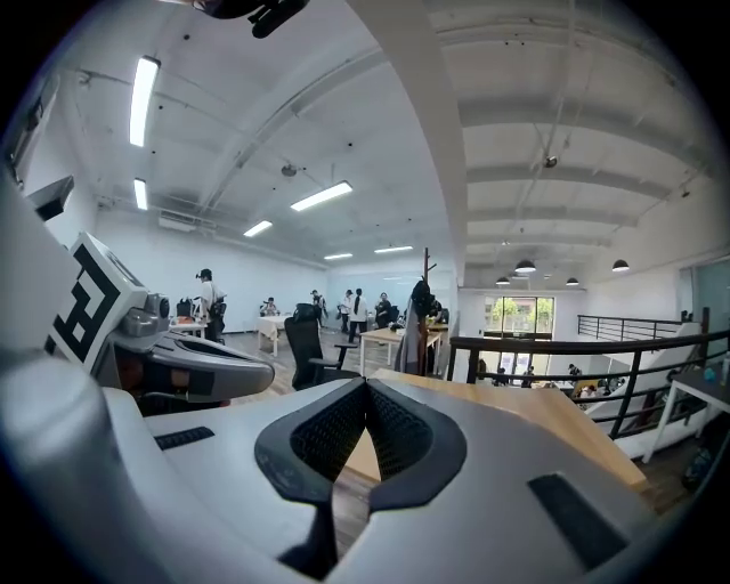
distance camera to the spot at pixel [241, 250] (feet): 14.3
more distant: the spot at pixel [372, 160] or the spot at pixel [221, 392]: spot at pixel [372, 160]
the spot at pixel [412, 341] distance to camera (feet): 4.5
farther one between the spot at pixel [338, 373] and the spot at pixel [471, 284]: spot at pixel [471, 284]
